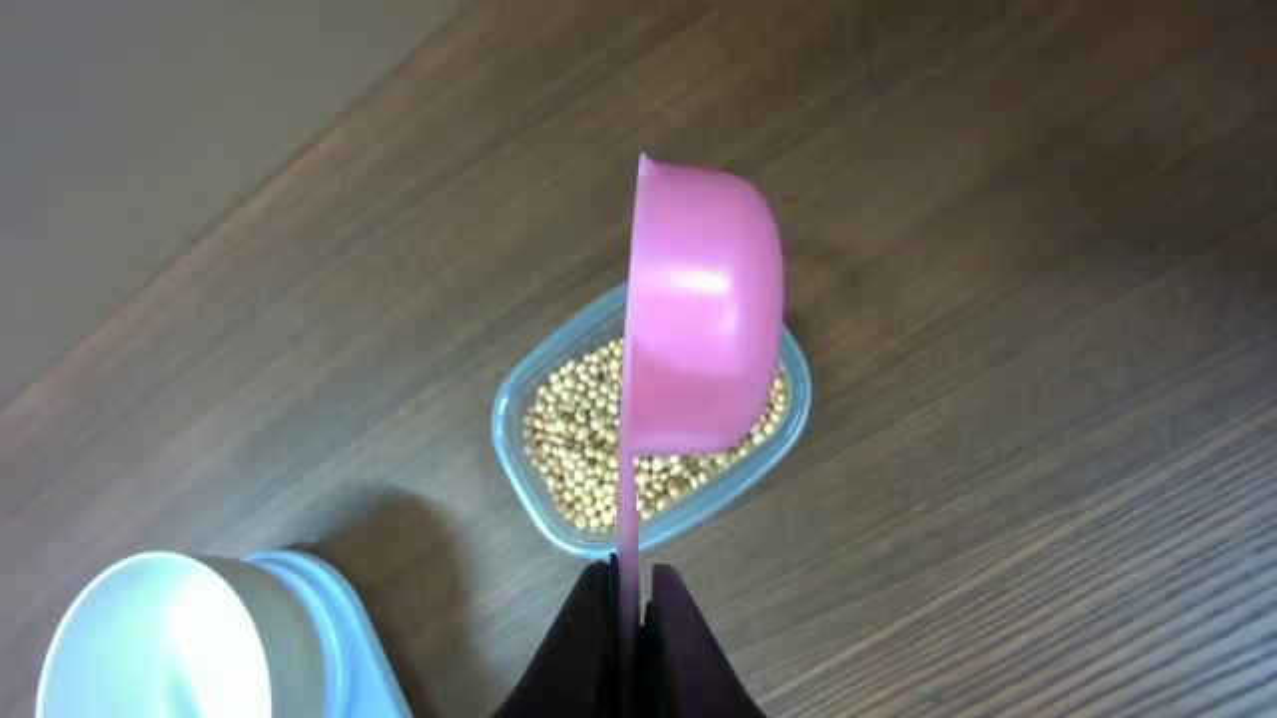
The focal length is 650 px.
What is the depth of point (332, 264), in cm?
49.0
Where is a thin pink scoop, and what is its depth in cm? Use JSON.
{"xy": [707, 266], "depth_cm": 12.5}
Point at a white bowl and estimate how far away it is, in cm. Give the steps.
Position in the image: (184, 639)
Edges: (54, 635), (316, 635)
Size in pixels = 316 − 54 = 262 px
Real size ≈ 15.1 cm
Depth = focal length × real size ÷ size in pixels = 650 × 15.1 ÷ 262 = 37.5 cm
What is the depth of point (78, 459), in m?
0.532
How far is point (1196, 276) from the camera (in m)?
0.329
